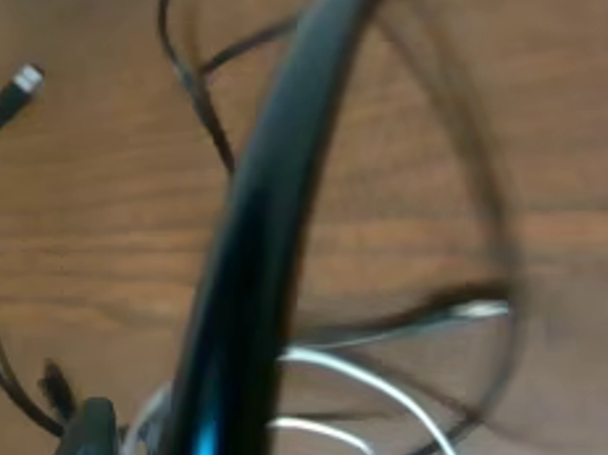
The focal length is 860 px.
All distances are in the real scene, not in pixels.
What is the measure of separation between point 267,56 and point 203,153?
5.5 cm

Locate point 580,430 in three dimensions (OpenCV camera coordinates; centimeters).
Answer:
(9.9, 7.5, 35.0)

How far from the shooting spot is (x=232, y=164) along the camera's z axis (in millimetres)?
407

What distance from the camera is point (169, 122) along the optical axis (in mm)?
421

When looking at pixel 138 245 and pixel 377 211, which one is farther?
pixel 138 245

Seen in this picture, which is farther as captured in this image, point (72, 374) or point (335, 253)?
point (72, 374)

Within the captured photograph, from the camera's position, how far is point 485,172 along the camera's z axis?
0.371 meters

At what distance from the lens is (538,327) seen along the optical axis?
14.10 inches

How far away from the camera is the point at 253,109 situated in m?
0.406

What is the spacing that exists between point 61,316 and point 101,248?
42 mm

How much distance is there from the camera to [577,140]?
14.22 inches

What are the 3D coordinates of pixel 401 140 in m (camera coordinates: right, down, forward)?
(0.040, -0.038, 0.383)

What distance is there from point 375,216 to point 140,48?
0.150 m

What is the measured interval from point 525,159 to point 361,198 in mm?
67

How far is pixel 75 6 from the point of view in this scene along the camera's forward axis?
17.61 inches

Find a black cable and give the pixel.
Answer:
(275, 206)

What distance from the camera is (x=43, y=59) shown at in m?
0.451

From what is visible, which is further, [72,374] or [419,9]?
[72,374]
